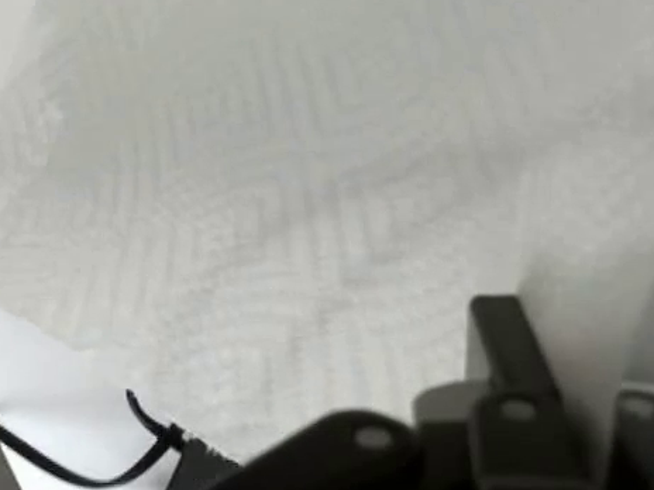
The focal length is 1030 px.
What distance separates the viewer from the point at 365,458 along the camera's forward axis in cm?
11.5

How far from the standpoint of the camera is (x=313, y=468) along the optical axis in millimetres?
114

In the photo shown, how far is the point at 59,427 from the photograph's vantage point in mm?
555

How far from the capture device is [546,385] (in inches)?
5.35

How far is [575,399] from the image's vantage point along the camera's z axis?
0.439ft

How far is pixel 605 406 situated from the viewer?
131mm

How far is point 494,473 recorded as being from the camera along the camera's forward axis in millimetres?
109

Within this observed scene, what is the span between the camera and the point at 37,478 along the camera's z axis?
593 millimetres
